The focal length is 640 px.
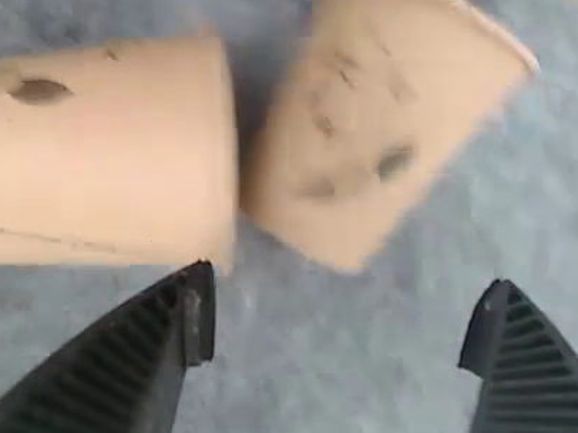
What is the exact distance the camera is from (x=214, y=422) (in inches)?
10.77

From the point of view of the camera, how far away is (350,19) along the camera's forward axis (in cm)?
18.7

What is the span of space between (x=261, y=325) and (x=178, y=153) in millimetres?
127

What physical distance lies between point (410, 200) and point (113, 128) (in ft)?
0.333

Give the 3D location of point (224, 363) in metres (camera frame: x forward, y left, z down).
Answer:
(0.266, 0.027, 0.060)

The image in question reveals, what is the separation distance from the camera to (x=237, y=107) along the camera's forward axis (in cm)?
23.0

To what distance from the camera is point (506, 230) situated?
12.10 inches

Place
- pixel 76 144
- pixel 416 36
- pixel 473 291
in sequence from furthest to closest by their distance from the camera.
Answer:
pixel 473 291 → pixel 416 36 → pixel 76 144

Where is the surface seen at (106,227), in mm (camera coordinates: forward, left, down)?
(160, 46, 3)

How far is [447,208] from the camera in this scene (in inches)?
11.38

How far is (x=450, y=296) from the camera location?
0.307 m

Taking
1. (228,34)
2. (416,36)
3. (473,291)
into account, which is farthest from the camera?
(473,291)

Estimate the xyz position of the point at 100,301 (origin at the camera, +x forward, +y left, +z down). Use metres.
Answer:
(0.234, 0.069, 0.031)

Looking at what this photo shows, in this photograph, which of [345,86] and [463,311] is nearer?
[345,86]

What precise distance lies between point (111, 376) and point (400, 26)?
0.419ft

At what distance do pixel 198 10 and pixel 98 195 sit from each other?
0.087m

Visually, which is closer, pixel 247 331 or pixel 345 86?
pixel 345 86

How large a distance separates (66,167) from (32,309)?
9.2 centimetres

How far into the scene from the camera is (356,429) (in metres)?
0.310

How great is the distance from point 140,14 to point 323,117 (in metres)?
0.071

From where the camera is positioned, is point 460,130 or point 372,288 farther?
point 372,288

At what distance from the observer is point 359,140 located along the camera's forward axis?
0.626 feet

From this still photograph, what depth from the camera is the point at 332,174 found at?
0.638 ft
